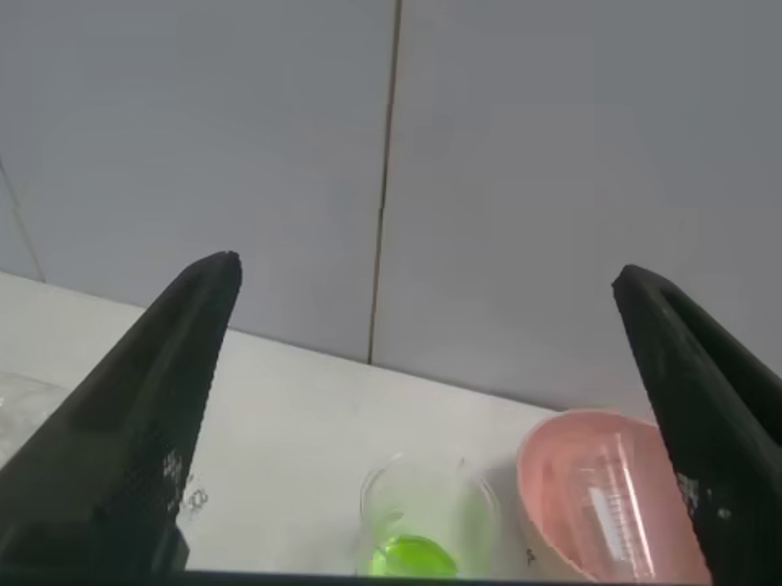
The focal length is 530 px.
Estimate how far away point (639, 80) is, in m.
0.34
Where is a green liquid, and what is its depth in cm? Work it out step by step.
Pixel: (409, 555)
Endpoints: (372, 556), (450, 556)
Apparent size = 450 − 372 = 78 px
True size ≈ 5.6 cm
Distance from the camera = focal length × true size / apparent size = 530 × 5.6 / 78 = 38.1 cm
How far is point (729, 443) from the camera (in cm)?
8.0
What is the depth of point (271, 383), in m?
0.51
